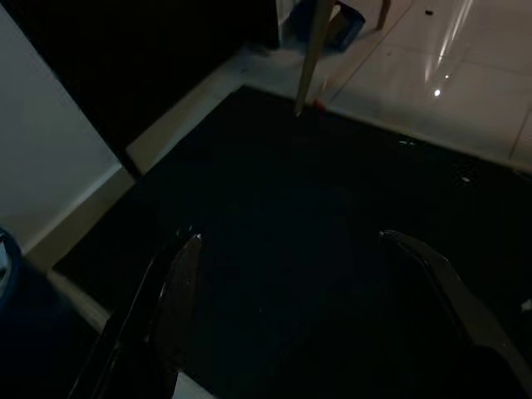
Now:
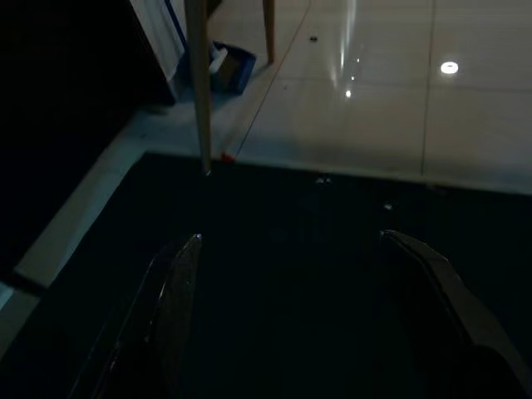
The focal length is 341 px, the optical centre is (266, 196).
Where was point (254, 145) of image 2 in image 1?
[346, 98]
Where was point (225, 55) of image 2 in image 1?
[338, 11]
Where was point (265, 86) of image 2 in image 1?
[369, 48]
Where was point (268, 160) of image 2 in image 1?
[357, 115]
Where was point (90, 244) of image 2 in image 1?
[183, 149]
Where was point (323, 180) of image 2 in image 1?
[407, 143]
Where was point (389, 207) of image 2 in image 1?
[467, 180]
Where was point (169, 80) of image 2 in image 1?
[280, 24]
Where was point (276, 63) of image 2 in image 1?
[384, 29]
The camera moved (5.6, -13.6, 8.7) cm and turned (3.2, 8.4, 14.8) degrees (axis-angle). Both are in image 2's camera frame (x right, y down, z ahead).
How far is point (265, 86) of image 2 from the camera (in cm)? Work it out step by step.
In image 1: (369, 48)
Lens distortion: small
Corrected for the turn = (369, 48) rotated by (-3.2, -8.4, -14.8) degrees = (279, 59)
Parallax in y = 59 - 86 = -27 px
Pixels from centre = 59 - 196 = -137 px
Depth = (focal length * move down - pixels from centre * move ahead) / parallax = (341 * (-13.6) - (-137) * 8.7) / (-27) = (-4637.6 - (-1191.9)) / (-27) = -3445.7 / (-27) = 127.6 cm
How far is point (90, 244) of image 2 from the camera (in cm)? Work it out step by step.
In image 1: (183, 149)
Lens distortion: small
Corrected for the turn = (183, 149) rotated by (-3.2, -8.4, -14.8) degrees = (121, 197)
Parallax in y = 197 - 244 = -47 px
Pixels from centre = 197 - 196 = 1 px
Depth = (focal length * move down - pixels from centre * move ahead) / parallax = (341 * (-13.6) - 1 * 8.7) / (-47) = (-4637.6 - 8.7) / (-47) = -4646.3 / (-47) = 98.9 cm
